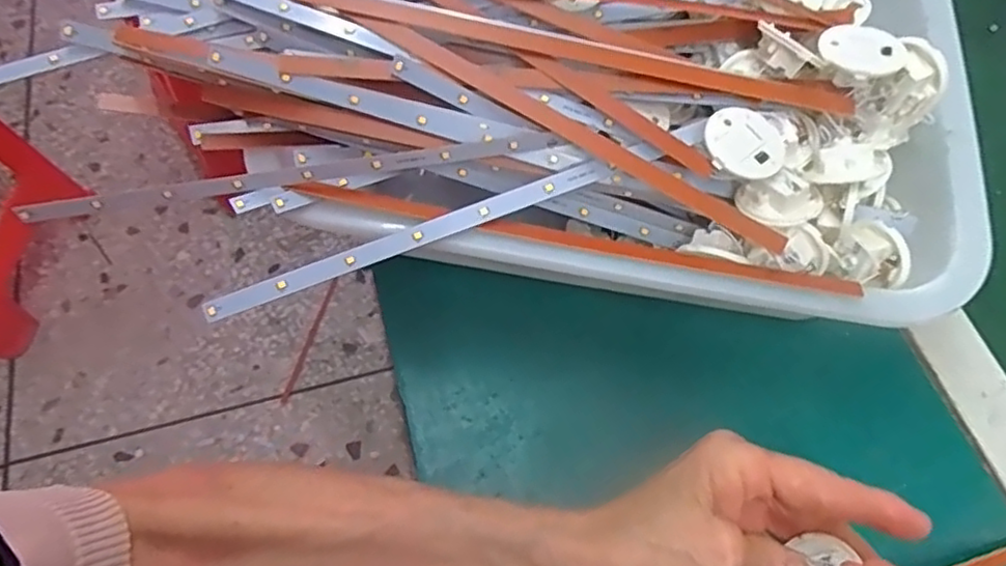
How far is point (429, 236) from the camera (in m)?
0.305
